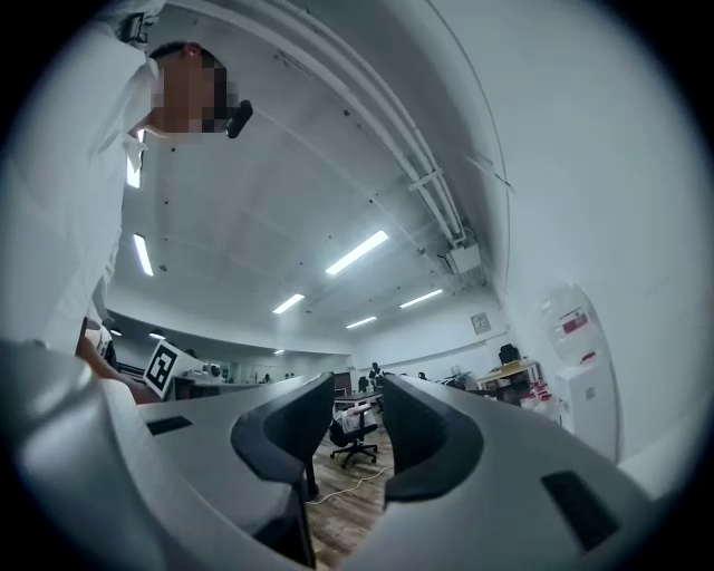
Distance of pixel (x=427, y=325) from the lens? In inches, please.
About 205.4 inches from the camera.

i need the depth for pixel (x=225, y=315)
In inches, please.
Pixel (x=225, y=315) sits about 158.7 inches away.

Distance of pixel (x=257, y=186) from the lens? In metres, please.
I'd say 2.223 metres.

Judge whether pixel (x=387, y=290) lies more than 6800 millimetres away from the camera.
no

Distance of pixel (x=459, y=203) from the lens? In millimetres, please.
Pixel (x=459, y=203) sits about 2512 millimetres away.

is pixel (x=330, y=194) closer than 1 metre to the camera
no

